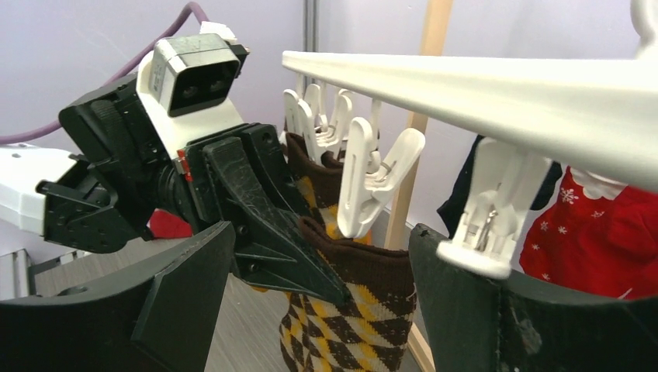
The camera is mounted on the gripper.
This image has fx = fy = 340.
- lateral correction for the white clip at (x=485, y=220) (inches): right 1.7
